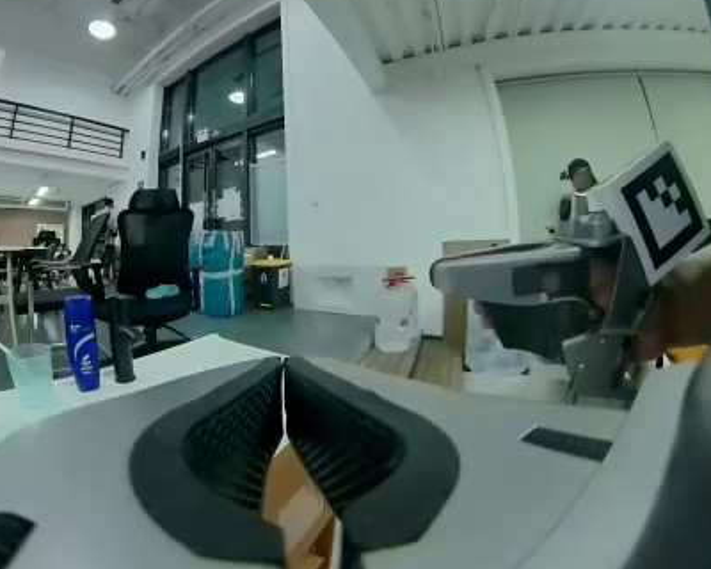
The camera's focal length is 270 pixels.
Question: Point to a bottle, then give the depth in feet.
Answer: (x=80, y=344), 1.0 feet

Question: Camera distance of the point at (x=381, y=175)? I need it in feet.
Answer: 8.7 feet.

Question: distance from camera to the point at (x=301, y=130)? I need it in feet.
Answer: 9.3 feet.

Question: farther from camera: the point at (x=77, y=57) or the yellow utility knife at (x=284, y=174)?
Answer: I can't see the yellow utility knife here.

